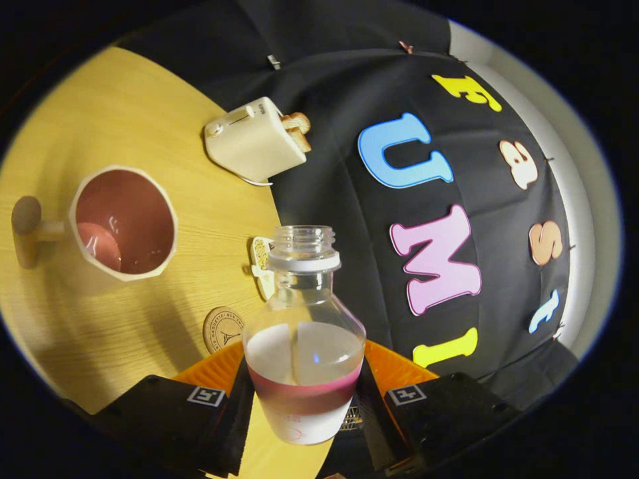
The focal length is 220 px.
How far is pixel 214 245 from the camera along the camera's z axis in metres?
0.302

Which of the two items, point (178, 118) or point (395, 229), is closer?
point (178, 118)

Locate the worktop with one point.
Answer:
(96, 332)

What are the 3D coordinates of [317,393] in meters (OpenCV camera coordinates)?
(0.000, 0.083, 0.078)

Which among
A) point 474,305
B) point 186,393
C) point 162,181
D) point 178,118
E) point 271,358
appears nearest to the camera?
point 186,393

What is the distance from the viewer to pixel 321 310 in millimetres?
92

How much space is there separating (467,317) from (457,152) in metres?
0.678

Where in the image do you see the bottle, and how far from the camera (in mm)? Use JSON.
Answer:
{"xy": [303, 332], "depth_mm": 85}

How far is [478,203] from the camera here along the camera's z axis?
1.991ft

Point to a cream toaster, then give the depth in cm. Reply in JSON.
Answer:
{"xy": [253, 141], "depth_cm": 35.0}

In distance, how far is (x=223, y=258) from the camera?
30.6 cm

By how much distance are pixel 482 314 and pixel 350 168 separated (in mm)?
778

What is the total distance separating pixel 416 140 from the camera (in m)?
0.643

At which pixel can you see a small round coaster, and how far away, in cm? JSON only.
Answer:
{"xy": [222, 328], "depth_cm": 23.0}

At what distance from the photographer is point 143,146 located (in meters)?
0.204

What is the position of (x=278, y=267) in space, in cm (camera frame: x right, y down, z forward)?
(-1.7, 1.3, 8.9)

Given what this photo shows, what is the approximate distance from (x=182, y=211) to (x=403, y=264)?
0.621 meters

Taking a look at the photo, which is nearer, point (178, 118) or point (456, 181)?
point (178, 118)

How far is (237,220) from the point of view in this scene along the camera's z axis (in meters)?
0.398

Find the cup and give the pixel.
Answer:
(124, 222)

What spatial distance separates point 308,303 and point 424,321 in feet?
2.355

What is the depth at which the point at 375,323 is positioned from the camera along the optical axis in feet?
2.190
